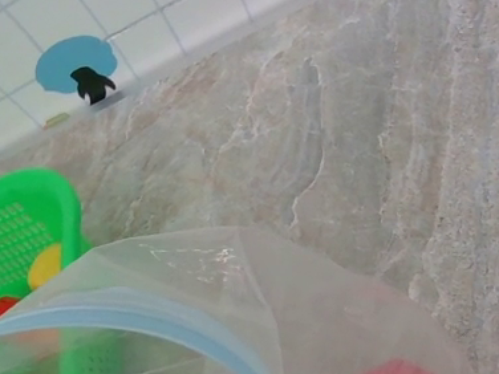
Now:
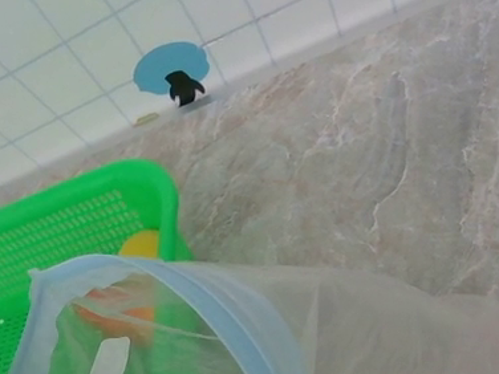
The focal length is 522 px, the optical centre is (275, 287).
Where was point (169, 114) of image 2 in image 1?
[80, 114]
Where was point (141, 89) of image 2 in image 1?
[46, 88]
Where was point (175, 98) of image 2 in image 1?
[85, 96]
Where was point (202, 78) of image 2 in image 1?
[111, 74]
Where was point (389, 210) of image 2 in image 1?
[308, 203]
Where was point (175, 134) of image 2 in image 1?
[86, 135]
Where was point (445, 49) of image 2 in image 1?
[355, 31]
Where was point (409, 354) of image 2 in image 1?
[335, 354]
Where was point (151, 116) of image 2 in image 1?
[62, 116]
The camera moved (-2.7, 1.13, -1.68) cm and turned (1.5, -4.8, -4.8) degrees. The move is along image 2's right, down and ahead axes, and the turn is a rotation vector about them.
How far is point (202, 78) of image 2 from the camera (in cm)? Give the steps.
In image 1: (111, 74)
Lens distortion: small
With the camera's turn undone = (111, 74) rotated by (-1.5, 4.8, 4.8) degrees = (176, 83)
Parallax in x = 176 − 202 = -26 px
Pixels from centre = 176 − 275 = -99 px
Depth = (focal length × move right − pixels from centre × move ahead) ÷ parallax = (522 × (-2.7) − (-99) × (-1.68)) ÷ (-26) = (-1409.4 − 166.32) ÷ (-26) = -1575.72 ÷ (-26) = 60.6 cm
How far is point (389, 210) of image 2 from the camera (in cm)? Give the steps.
In image 1: (308, 203)
Lens distortion: small
With the camera's turn undone = (308, 203) rotated by (-1.5, 4.8, 4.8) degrees = (358, 221)
Parallax in x = 358 − 389 = -31 px
Pixels from centre = 358 − 275 = 83 px
Depth = (focal length × move right − pixels from centre × move ahead) ÷ parallax = (522 × (-2.7) − 83 × (-1.68)) ÷ (-31) = (-1409.4 − (-139.44)) ÷ (-31) = -1269.96 ÷ (-31) = 41.0 cm
